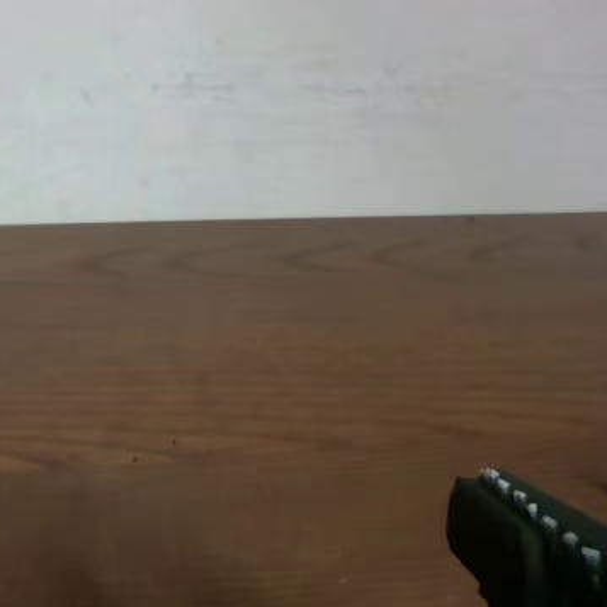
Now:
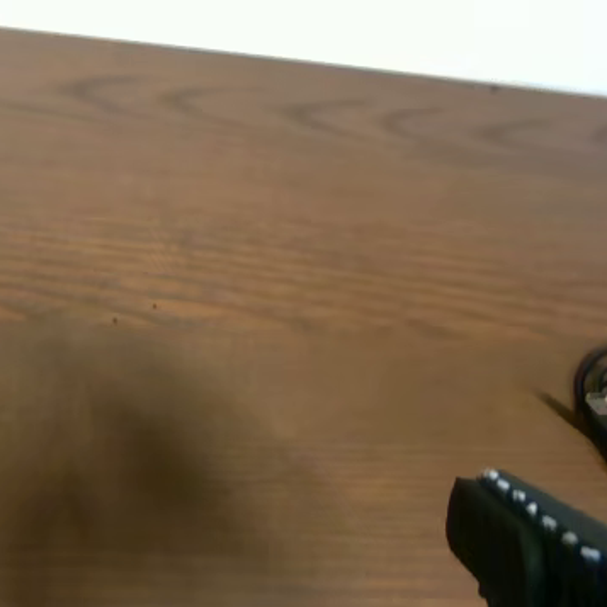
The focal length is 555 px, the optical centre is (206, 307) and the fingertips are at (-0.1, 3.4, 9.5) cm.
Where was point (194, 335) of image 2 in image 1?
[217, 465]
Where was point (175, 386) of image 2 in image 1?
[203, 518]
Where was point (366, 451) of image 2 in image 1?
[421, 567]
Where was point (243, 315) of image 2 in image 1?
[266, 440]
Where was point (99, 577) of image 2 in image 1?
out of view
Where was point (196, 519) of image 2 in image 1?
out of view
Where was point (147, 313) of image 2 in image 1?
[167, 449]
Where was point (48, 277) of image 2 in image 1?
[65, 427]
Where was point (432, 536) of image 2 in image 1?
out of view
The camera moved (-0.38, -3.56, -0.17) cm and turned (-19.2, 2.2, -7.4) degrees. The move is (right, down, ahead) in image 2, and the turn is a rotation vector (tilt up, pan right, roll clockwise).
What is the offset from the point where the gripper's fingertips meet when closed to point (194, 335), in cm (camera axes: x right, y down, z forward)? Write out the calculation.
In image 1: (217, 465)
Lens distortion: small
Corrected for the turn = (217, 465) rotated by (19.2, -2.2, 7.4) degrees = (188, 274)
Parallax in y = 274 - 335 = -61 px
Pixels from centre = 274 - 307 = -33 px
Depth = (focal length * move down - pixels from centre * move ahead) / parallax = (555 * (-3.56) - (-33) * (-0.17)) / (-61) = (-1975.8 - 5.61) / (-61) = -1981.41 / (-61) = 32.5 cm
Right of the camera = (x - centre x) * depth / focal length = (194 - 206) * 32.5 / 555 = -0.7 cm
Down from the camera = (y - centre y) * depth / focal length = (335 - 307) * 32.5 / 555 = 1.6 cm
From the fingertips = (right, down, depth) - fingertips = (-0.7, 1.6, 32.5) - (-0.1, 3.4, 9.5) = (-0.6, -1.8, 23.0) cm
Would closing now pinch that exact spot? no
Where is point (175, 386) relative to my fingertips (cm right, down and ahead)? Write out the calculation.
In image 1: (203, 518)
Lens distortion: small
Corrected for the turn = (203, 518) rotated by (19.2, -2.2, 7.4) degrees = (169, 320)
Parallax in y = 320 - 386 = -66 px
Pixels from centre = 320 - 307 = 13 px
Depth = (focal length * move down - pixels from centre * move ahead) / parallax = (555 * (-3.56) - 13 * (-0.17)) / (-66) = (-1975.8 - (-2.21)) / (-66) = -1973.59 / (-66) = 29.9 cm
Right of the camera = (x - centre x) * depth / focal length = (175 - 206) * 29.9 / 555 = -1.7 cm
Down from the camera = (y - centre y) * depth / focal length = (386 - 307) * 29.9 / 555 = 4.3 cm
From the fingertips = (right, down, depth) - fingertips = (-1.7, 4.3, 29.9) - (-0.1, 3.4, 9.5) = (-1.6, 0.9, 20.4) cm
Would closing now pinch that exact spot? no
